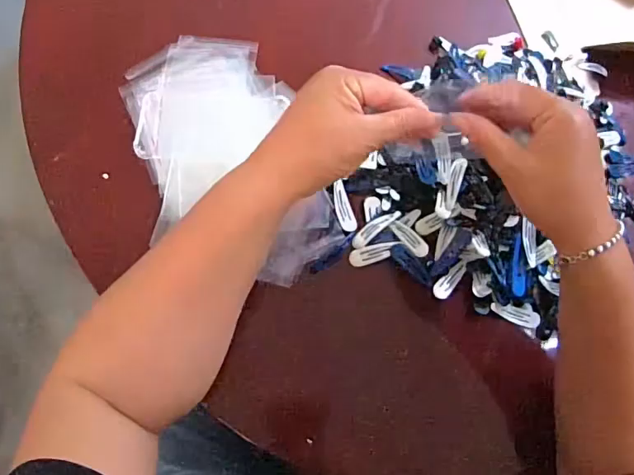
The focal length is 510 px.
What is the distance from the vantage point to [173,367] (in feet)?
1.021

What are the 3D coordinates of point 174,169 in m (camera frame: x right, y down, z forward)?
(-0.119, -0.055, 0.411)

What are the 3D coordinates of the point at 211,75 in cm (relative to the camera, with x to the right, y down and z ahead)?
(-10.0, -14.9, 45.0)

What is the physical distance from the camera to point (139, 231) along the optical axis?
39.1cm

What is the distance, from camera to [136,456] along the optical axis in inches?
11.52

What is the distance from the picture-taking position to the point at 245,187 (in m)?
0.314

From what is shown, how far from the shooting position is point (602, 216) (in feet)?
0.922

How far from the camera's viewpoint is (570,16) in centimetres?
53.3

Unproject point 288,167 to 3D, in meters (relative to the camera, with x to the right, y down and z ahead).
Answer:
(-0.018, -0.044, 0.318)

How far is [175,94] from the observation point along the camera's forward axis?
43.7 centimetres

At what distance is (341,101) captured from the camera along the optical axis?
31.9cm

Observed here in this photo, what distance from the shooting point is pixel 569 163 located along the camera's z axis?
0.905ft

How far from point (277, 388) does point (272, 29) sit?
0.345 meters
